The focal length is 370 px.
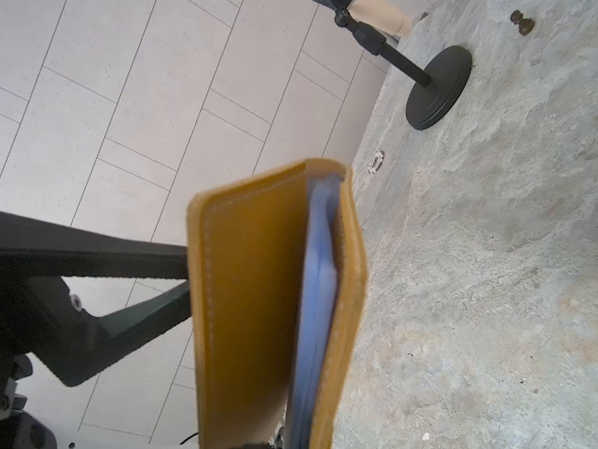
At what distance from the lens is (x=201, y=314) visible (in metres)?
0.105

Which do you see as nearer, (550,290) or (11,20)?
(550,290)

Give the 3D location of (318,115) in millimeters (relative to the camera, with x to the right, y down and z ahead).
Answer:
(41, -205, 787)

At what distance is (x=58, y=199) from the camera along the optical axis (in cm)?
67.3

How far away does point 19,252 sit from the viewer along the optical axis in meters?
0.113

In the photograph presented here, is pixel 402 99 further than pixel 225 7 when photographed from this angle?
No

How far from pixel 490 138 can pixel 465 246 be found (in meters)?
0.124

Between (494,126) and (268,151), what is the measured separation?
445 mm

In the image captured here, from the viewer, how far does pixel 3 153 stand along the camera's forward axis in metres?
0.647

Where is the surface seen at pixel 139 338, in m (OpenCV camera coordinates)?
(-0.066, 0.045, 0.154)

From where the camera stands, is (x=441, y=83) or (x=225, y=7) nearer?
(x=441, y=83)

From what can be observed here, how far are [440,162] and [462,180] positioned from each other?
59mm

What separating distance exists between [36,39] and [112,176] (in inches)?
8.79

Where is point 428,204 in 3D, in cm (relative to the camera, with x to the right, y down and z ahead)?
(17.0, -2.2, 48.2)

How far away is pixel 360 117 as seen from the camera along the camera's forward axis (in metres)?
0.811

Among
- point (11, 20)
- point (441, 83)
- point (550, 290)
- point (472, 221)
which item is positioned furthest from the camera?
point (11, 20)

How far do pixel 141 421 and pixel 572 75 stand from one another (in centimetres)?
84.5

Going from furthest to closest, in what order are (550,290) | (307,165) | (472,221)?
(472,221) → (550,290) → (307,165)

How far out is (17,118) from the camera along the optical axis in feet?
2.129

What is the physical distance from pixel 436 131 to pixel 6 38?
2.247 ft

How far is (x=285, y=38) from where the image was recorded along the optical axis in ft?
2.472

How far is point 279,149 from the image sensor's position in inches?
30.41

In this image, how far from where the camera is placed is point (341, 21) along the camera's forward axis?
50.4 cm
